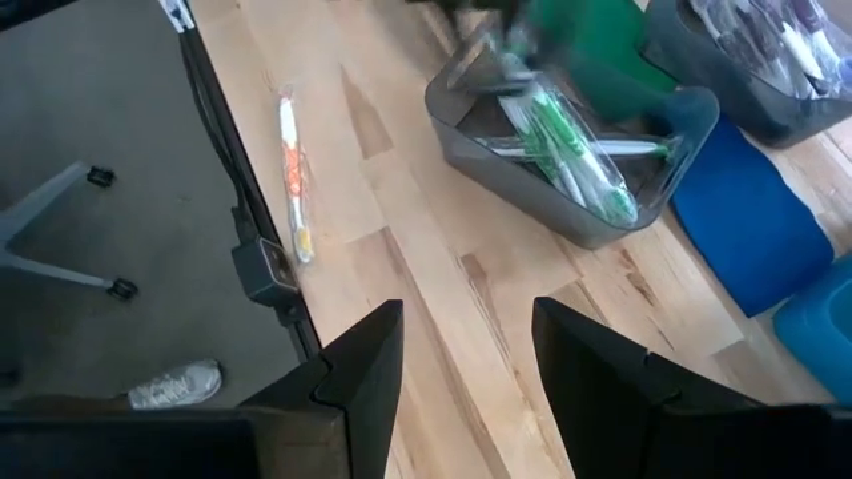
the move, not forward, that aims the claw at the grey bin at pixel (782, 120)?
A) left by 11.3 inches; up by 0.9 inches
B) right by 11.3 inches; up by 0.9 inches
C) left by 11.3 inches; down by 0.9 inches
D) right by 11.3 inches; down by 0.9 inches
B
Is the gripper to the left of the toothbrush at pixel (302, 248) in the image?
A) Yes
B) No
B
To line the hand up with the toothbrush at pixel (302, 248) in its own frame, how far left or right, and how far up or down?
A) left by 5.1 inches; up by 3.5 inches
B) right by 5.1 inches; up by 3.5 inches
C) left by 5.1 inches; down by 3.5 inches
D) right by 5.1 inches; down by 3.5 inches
C
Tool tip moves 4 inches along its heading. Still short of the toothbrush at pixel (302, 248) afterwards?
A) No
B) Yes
B
